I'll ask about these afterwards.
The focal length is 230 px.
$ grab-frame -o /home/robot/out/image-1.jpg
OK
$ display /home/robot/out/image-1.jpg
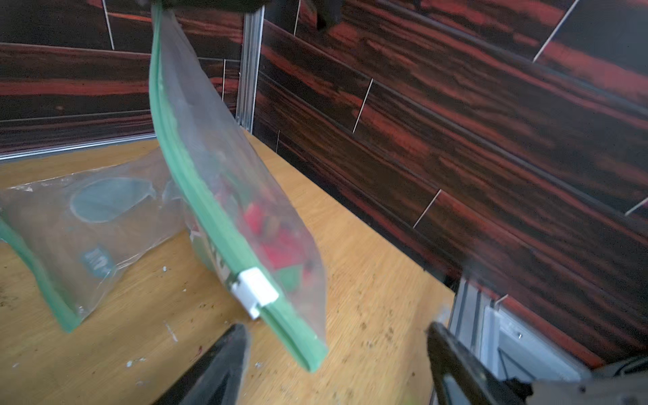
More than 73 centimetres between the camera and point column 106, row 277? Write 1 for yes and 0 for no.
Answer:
0
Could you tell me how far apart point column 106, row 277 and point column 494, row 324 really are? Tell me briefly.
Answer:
Best guess: 64 centimetres.
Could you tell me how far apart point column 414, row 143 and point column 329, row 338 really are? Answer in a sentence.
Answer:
It comes to 37 centimetres.
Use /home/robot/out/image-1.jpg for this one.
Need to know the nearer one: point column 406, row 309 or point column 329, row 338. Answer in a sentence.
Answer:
That's point column 329, row 338.
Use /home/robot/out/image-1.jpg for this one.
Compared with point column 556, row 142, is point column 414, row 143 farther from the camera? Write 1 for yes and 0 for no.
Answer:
1
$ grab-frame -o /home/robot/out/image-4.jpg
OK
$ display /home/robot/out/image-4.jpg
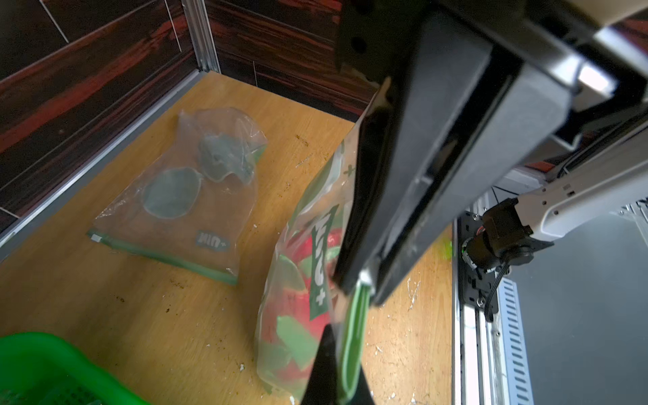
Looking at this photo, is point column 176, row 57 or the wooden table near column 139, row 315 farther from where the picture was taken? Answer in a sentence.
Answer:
Point column 176, row 57 is more distant.
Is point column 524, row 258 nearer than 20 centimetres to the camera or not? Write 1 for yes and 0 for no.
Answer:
0
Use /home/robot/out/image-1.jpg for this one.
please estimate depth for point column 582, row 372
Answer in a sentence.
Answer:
Its depth is about 43 centimetres.
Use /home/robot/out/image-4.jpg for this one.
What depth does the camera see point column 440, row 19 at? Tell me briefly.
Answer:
6 centimetres.
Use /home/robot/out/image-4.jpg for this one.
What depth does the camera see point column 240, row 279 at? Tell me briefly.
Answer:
About 38 centimetres from the camera.
